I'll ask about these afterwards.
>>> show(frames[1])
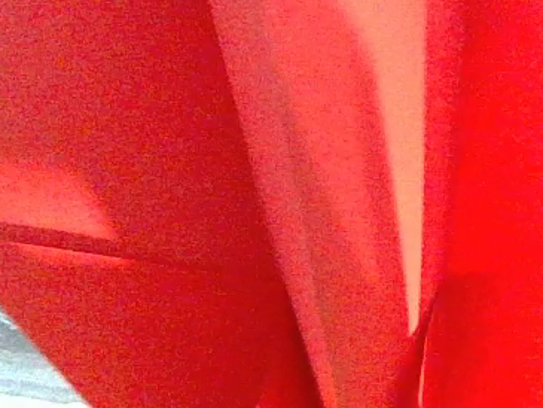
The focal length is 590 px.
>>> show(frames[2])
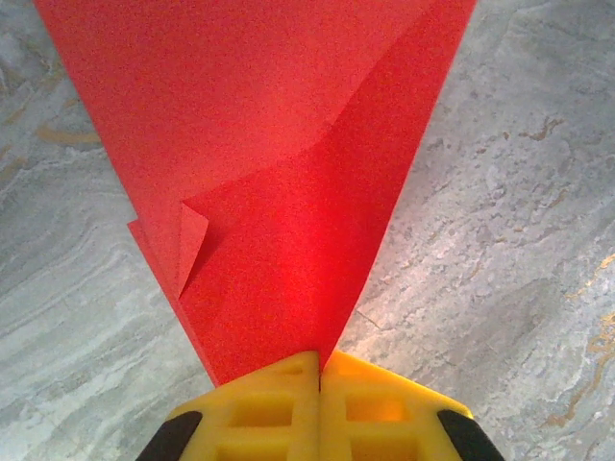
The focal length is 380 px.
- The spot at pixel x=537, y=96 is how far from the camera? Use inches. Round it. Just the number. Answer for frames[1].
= 4
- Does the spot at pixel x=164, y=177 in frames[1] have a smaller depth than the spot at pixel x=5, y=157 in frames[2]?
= no
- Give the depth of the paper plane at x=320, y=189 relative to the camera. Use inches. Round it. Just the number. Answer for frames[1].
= 4
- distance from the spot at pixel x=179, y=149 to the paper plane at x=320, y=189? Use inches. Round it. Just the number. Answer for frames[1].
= 1
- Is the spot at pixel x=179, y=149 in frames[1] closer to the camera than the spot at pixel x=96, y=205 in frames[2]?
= no
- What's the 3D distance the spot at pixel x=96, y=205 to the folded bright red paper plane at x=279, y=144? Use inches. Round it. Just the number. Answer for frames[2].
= 2
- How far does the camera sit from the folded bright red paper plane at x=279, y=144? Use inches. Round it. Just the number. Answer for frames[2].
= 4
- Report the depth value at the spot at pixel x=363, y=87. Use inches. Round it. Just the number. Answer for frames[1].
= 4
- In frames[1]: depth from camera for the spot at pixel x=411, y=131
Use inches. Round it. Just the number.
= 4
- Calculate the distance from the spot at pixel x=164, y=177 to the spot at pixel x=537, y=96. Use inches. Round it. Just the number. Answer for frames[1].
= 3
